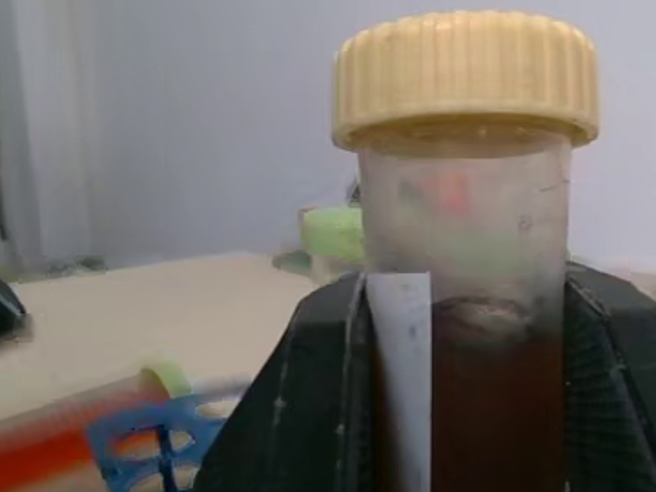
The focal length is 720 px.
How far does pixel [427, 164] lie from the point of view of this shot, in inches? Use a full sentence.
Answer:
Pixel [427, 164] has a depth from the camera of 3.1 in.
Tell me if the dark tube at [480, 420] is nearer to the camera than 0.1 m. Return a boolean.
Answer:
true
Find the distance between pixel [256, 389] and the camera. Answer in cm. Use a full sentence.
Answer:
The z-distance from the camera to pixel [256, 389] is 7.2 cm.
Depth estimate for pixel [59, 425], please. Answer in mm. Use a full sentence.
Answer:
The depth of pixel [59, 425] is 319 mm.
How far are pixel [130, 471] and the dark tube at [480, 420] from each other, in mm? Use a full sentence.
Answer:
A straight line from pixel [130, 471] to the dark tube at [480, 420] would be 167 mm long.
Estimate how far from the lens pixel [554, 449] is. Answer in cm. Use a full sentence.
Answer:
The camera sees pixel [554, 449] at a depth of 8.2 cm.
